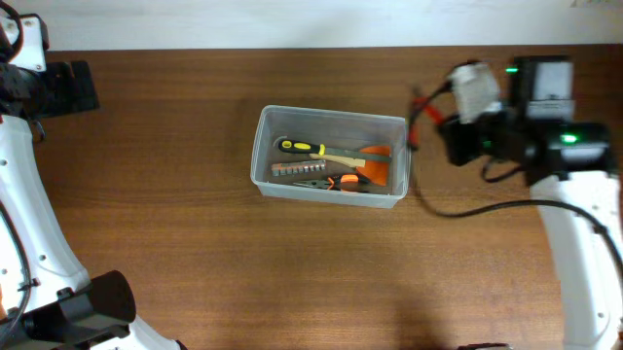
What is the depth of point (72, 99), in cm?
58.3
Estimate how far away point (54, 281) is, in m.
0.408
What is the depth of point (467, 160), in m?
0.625
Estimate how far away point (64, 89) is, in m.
0.579
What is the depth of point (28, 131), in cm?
44.3
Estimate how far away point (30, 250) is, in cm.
40.6
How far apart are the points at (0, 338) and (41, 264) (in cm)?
7.2
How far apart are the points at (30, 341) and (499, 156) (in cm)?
56.0
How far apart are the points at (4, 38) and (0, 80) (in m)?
0.104
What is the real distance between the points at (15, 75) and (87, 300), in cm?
23.9
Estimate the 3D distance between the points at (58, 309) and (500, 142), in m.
0.541
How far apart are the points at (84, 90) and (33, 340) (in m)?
0.333
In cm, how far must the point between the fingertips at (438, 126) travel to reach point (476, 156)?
10.4
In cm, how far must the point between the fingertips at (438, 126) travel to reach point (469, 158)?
10.6
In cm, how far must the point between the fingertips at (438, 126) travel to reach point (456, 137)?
10.8
